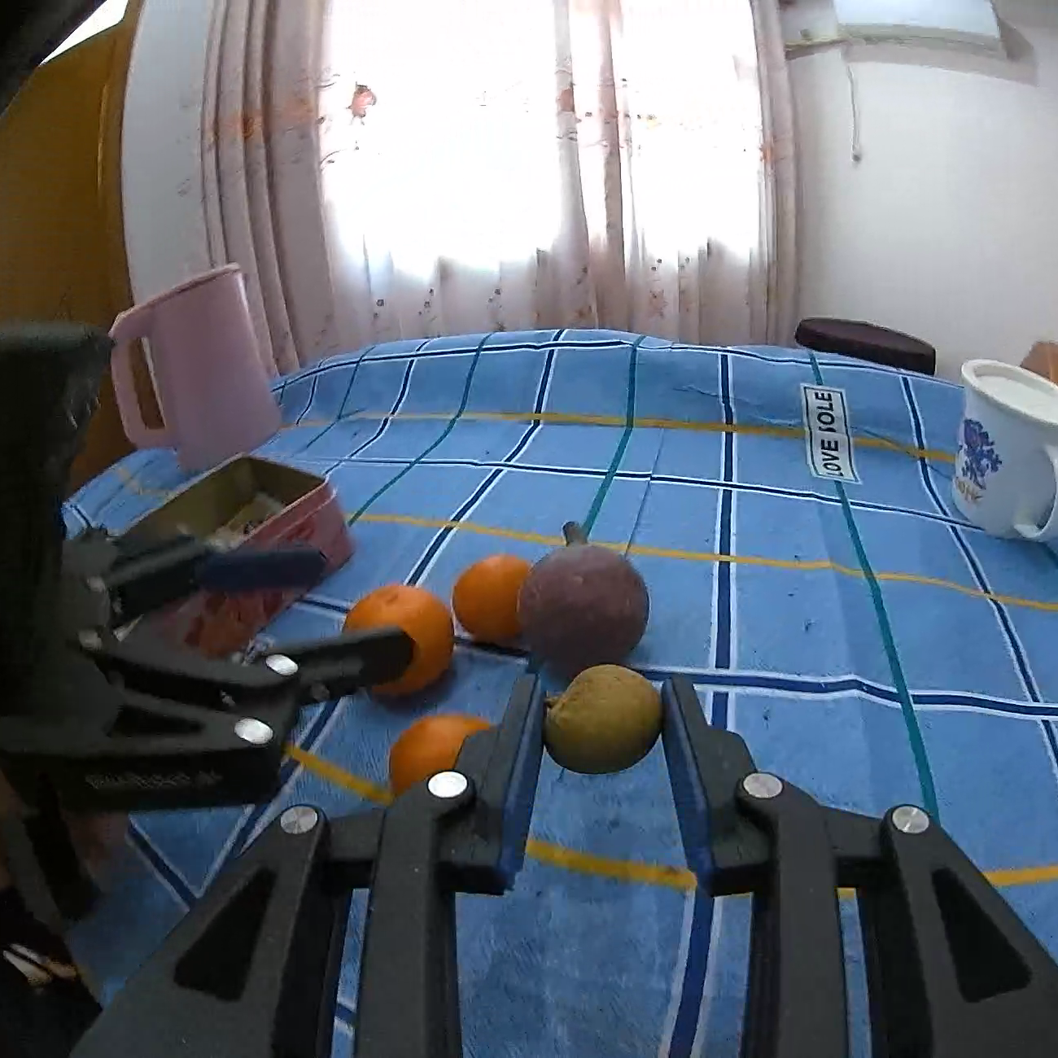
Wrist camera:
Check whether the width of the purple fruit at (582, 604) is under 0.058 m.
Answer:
yes
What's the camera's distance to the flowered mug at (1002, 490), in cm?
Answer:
The depth is 23.9 cm.
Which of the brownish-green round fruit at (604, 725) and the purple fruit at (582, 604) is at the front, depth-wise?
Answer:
That would be the brownish-green round fruit.
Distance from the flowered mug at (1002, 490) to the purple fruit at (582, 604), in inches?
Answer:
I get 10.9 in.
